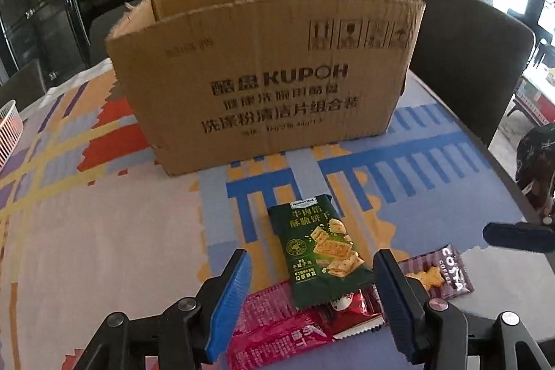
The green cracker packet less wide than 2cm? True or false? false
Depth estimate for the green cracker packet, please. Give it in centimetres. 15.8cm
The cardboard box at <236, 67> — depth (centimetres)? 15.8cm
